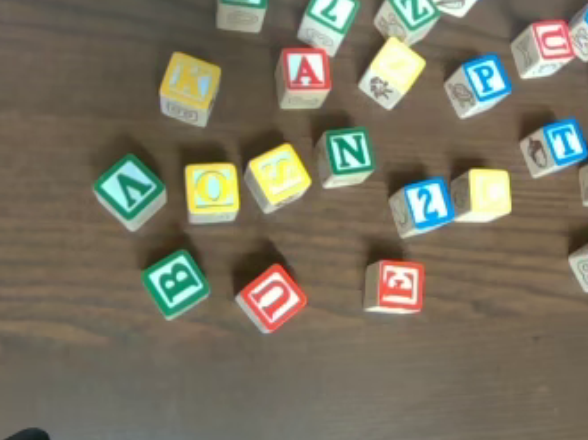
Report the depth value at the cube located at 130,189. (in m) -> about 0.333 meters
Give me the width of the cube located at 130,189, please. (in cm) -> about 3.4 centimeters
